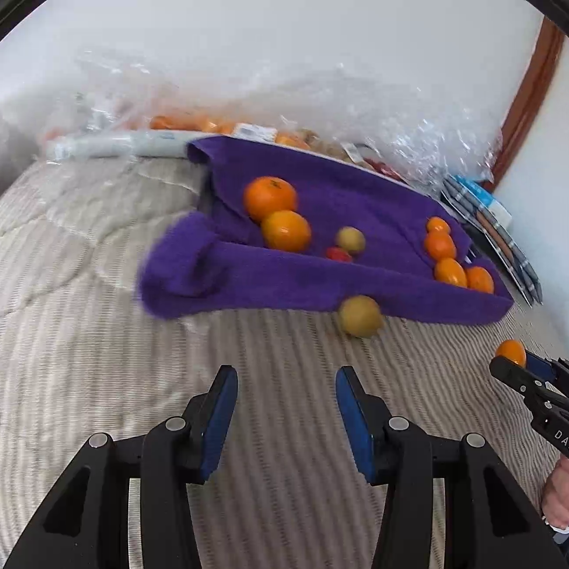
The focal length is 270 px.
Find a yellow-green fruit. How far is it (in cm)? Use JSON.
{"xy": [360, 315], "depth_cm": 16.0}
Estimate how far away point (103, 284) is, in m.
0.140
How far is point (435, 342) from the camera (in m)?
0.195
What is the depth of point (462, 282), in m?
0.221
